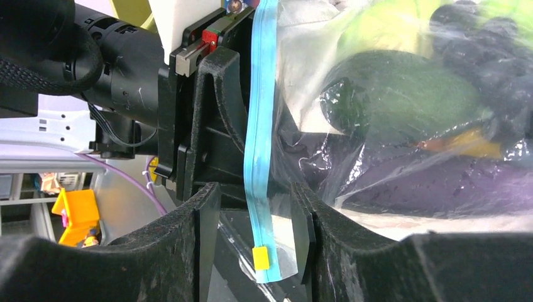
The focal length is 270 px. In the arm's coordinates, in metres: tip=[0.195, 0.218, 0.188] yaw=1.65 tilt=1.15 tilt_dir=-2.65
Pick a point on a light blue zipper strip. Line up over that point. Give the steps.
Light blue zipper strip: pixel (258, 147)
Spot straight below the gripper: (256, 186)
Gap right in the image ≈ 0.009 m
Gap up in the image ≈ 0.020 m
Image right, in the arm's axes = (cos(yaw), sin(yaw)) = (cos(1.65), sin(1.65)) = (-0.079, 0.997)
Image up, in the arm's axes = (-sin(yaw), cos(yaw)) = (-0.997, -0.079)
Move = gap right * image right + gap up * image up = 0.009 * (-0.079, 0.997) + 0.020 * (-0.997, -0.079) = (-0.021, 0.007) m
Goal = tip + move = (0.195, 0.218) + (-0.021, 0.007) = (0.174, 0.225) m
Length of the move = sqrt((-0.021)^2 + 0.007^2) = 0.022 m
Lined up before moving (within 0.02 m)? 0.022 >= 0.02, so no
